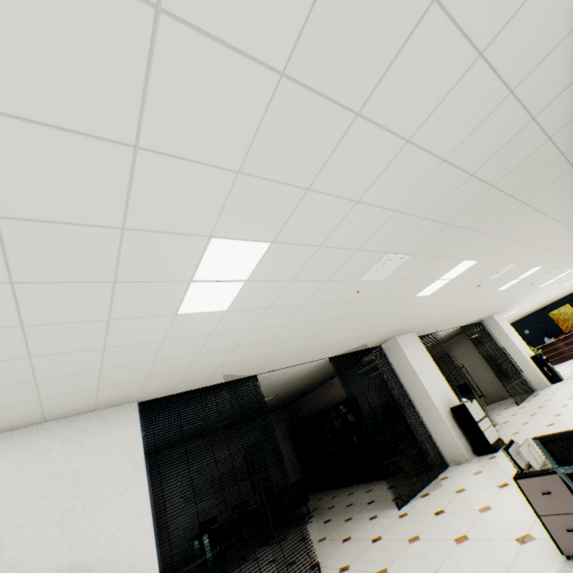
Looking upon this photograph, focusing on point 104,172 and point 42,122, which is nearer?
point 42,122

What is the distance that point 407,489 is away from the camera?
6.13 meters

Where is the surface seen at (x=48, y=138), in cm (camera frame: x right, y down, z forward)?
(-92, -57, 111)

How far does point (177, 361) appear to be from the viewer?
11.3 ft

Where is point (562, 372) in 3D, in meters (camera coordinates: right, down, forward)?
(11.54, 3.61, 11.97)

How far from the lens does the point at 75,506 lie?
322 centimetres

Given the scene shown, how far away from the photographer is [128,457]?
3.70 m

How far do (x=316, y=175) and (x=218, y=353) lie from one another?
8.92 feet

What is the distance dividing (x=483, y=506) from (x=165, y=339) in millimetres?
4882

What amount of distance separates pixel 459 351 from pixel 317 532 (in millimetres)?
10401

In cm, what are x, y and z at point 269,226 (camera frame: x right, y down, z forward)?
(-12, -43, 202)

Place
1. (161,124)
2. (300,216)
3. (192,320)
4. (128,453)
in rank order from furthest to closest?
(128,453) → (192,320) → (300,216) → (161,124)

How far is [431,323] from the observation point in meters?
7.93

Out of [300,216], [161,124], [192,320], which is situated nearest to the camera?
[161,124]

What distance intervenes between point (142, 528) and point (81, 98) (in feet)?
14.3

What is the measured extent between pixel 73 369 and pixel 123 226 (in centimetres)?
191

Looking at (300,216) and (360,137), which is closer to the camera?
(360,137)

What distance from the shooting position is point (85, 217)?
1442 mm

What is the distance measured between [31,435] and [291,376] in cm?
467

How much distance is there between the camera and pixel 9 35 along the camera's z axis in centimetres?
86

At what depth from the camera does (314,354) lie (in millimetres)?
5859

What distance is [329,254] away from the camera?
8.77ft

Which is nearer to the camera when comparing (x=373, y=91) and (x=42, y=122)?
(x=42, y=122)
